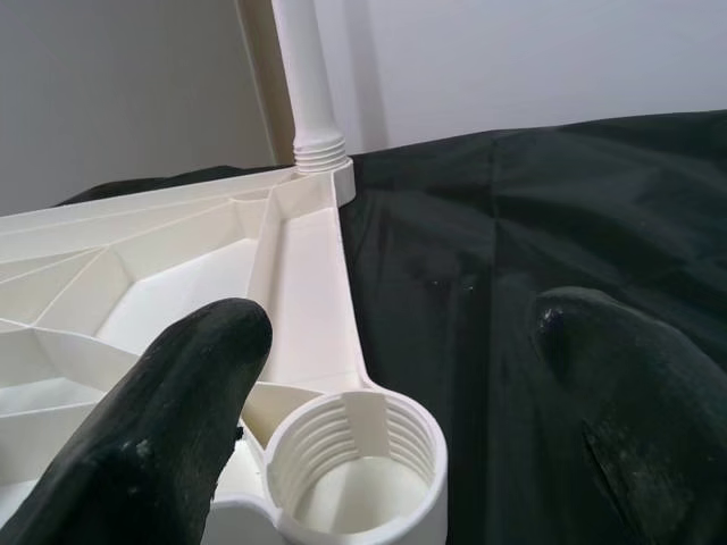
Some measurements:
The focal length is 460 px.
Given point (548, 340) and point (333, 511), return the one farther from the camera. Answer: point (333, 511)
Is an empty threaded socket in the frame? Answer yes or no. Answer: yes
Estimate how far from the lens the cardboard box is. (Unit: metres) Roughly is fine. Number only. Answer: not visible
